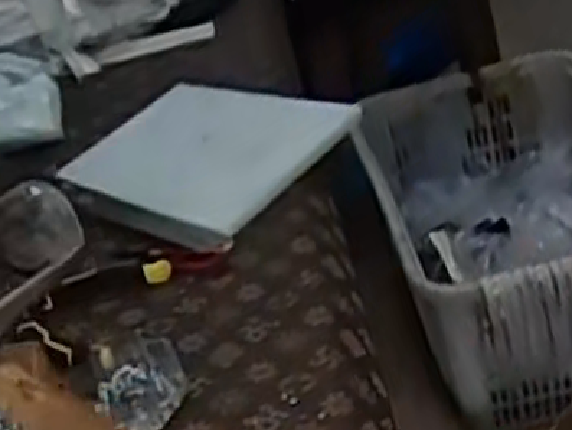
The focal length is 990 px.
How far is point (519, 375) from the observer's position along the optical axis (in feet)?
4.956

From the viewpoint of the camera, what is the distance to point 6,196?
2.856 feet

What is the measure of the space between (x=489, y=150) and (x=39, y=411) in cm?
166.1

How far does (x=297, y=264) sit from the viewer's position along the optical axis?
0.793 meters

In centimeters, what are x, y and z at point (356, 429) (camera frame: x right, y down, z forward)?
(4.5, 13.5, 62.6)

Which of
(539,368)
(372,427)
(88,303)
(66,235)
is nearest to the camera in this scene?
(372,427)

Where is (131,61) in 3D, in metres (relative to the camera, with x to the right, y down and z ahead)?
(-0.194, -0.193, 1.259)

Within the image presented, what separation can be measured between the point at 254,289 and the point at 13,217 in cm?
24.7

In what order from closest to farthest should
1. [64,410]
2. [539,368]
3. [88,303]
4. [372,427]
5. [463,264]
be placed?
[64,410]
[372,427]
[88,303]
[539,368]
[463,264]

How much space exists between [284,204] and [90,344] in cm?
23.1

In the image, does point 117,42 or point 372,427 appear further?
point 117,42

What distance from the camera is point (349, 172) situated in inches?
59.04

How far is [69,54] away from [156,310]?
61.0 cm

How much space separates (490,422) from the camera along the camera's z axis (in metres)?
1.572

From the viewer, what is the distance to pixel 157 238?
33.47 inches

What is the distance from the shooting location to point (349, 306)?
76.7 centimetres

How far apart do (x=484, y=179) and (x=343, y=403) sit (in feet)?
4.438

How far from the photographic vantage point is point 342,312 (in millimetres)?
753

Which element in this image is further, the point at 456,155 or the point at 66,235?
the point at 456,155

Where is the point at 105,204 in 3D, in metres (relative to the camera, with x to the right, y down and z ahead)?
(-0.162, -0.010, 0.898)

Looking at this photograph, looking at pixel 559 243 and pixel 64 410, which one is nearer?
pixel 64 410

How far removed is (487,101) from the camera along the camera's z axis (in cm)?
203.1

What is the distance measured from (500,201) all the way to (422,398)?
48.8 centimetres
